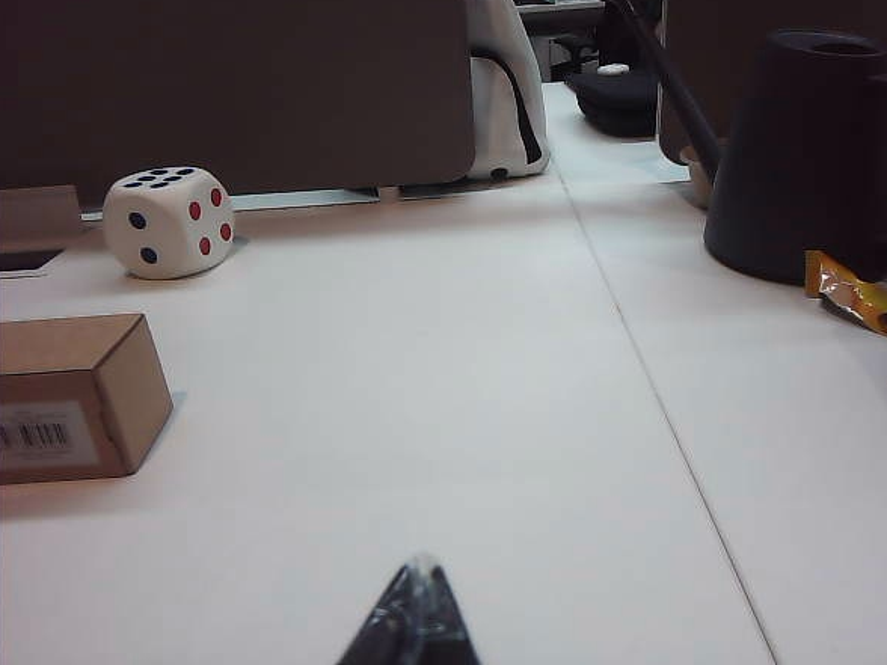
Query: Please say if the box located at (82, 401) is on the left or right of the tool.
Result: left
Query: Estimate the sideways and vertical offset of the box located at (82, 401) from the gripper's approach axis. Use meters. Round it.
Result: left 0.20, down 0.14
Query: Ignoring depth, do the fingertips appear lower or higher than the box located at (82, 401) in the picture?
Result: lower
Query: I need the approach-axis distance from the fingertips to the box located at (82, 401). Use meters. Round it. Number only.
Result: 0.20
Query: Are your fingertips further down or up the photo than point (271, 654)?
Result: up
